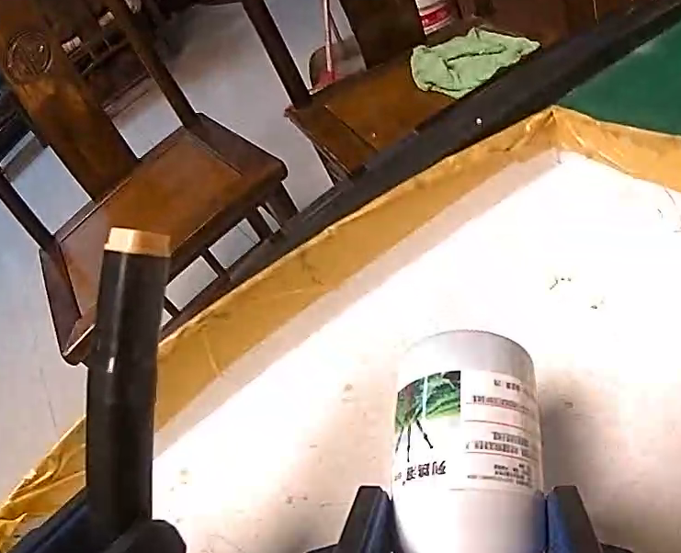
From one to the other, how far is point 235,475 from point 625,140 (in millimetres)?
178

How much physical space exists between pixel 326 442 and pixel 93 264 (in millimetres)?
822

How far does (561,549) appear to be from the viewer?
8.8 centimetres

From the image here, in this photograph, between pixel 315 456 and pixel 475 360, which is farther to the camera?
pixel 315 456

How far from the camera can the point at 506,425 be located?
11.3cm

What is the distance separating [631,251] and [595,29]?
0.194 m

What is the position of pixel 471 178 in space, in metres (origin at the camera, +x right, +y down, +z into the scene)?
(0.049, -0.039, 0.214)

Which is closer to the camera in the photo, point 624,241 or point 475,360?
point 475,360

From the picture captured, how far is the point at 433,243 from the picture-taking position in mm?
210

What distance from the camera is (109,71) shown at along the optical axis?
2.990 meters

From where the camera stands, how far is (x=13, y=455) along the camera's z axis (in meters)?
1.567

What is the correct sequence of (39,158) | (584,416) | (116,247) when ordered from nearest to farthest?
(116,247)
(584,416)
(39,158)

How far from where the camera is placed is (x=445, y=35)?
90.2cm

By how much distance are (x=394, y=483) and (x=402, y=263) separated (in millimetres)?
106

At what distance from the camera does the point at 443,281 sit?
200 millimetres

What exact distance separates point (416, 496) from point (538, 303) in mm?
95

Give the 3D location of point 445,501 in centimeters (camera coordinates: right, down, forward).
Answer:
(2.0, 4.4, 10.4)

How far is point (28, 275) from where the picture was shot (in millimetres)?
2247

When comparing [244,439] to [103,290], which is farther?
[244,439]

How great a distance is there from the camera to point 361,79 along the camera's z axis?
910 millimetres

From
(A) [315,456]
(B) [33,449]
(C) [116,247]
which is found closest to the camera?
(C) [116,247]

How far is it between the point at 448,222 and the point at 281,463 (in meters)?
0.108

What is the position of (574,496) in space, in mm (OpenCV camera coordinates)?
(47, 45, 101)
